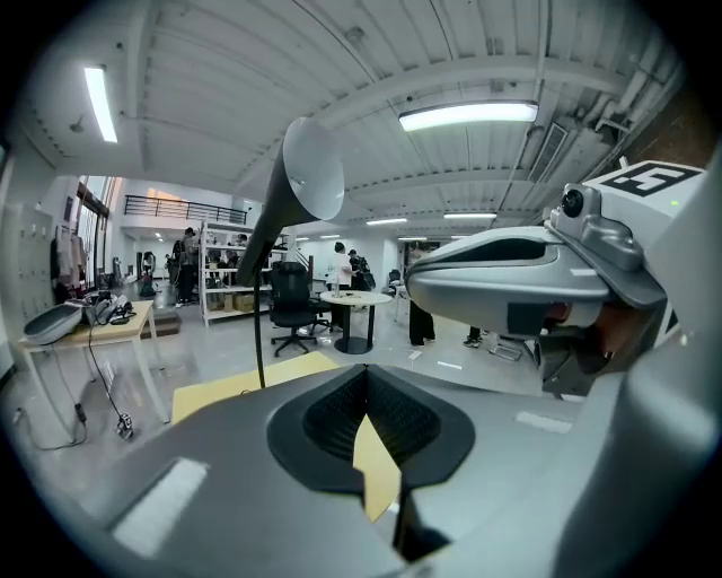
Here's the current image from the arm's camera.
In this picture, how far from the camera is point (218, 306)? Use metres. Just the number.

3.452

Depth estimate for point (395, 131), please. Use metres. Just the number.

2.159

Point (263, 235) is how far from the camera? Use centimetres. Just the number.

32.4

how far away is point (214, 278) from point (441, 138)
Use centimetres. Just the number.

533.0

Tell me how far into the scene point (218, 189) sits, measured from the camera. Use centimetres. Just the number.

329.7

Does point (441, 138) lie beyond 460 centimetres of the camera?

no

